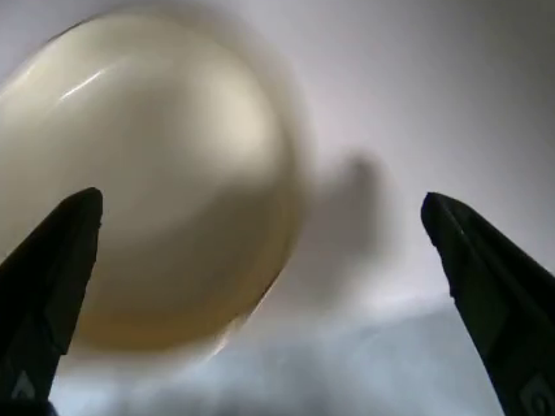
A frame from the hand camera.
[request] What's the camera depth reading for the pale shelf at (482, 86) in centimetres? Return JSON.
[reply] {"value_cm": 17.9}
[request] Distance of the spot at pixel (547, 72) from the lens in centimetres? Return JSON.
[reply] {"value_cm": 17.5}
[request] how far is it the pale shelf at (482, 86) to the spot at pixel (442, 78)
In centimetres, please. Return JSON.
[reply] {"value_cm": 1.5}
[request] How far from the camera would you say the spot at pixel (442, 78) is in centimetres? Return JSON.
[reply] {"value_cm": 18.2}
